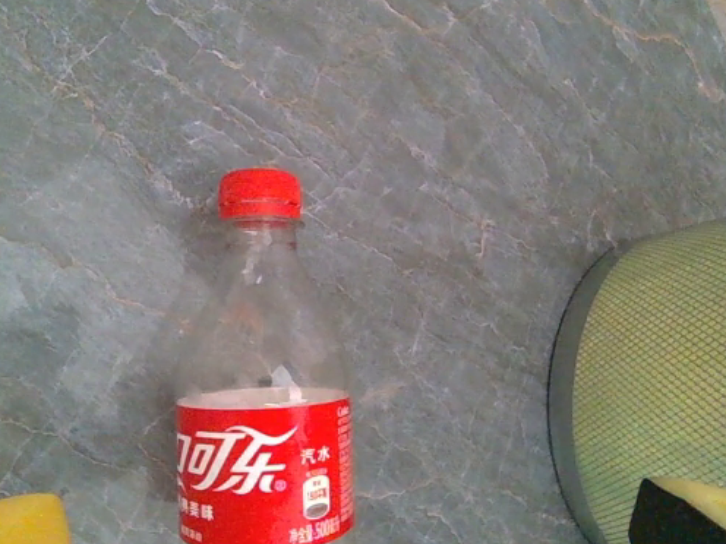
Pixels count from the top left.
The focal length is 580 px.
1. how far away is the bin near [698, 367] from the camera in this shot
0.254 m.
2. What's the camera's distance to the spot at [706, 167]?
About 0.425 m.
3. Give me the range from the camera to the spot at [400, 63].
Maybe 0.293 m.
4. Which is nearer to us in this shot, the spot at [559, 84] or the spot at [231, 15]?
The spot at [231, 15] is closer.
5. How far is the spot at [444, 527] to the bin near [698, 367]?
Just about 0.137 m.
